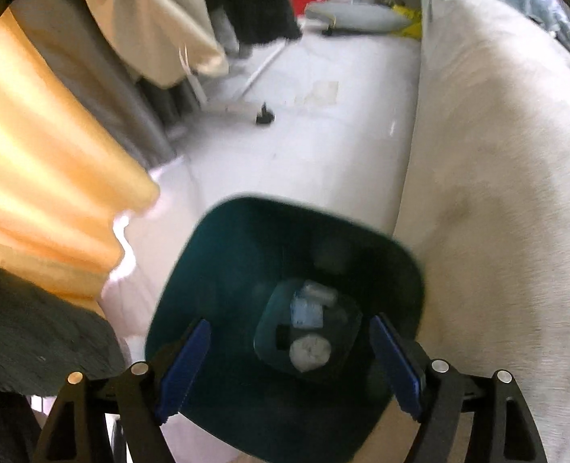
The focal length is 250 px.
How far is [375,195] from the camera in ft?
1.695

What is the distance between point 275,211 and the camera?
0.787ft

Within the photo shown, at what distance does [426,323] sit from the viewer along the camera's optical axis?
147mm

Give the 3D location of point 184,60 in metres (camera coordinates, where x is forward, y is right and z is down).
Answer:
(0.317, -0.167, -0.290)

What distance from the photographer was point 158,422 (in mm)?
49

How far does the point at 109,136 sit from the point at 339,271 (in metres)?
0.523

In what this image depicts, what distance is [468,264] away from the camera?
121 millimetres

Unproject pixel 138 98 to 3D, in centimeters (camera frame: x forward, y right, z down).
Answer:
(43.2, -33.1, -30.9)

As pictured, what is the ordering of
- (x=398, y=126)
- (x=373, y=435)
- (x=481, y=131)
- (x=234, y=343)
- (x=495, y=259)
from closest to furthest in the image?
1. (x=495, y=259)
2. (x=373, y=435)
3. (x=481, y=131)
4. (x=234, y=343)
5. (x=398, y=126)

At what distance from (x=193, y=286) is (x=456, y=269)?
9.41 inches

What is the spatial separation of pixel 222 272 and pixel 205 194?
1.156 ft

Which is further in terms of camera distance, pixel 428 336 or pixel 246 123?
pixel 246 123

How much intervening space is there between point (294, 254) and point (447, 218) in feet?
0.764

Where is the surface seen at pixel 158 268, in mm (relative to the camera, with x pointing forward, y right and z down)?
(544, -310, 86)

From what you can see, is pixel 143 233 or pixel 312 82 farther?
pixel 312 82

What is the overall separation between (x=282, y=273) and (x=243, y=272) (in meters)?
0.112

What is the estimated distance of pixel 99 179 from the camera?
415 millimetres

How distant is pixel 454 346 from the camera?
0.102 meters

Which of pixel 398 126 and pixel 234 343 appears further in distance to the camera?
pixel 398 126

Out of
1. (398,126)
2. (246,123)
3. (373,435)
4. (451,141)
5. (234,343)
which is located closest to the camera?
(373,435)

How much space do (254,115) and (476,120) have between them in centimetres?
61.7

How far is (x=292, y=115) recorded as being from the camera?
2.115ft

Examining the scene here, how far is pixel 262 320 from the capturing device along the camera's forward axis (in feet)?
1.442
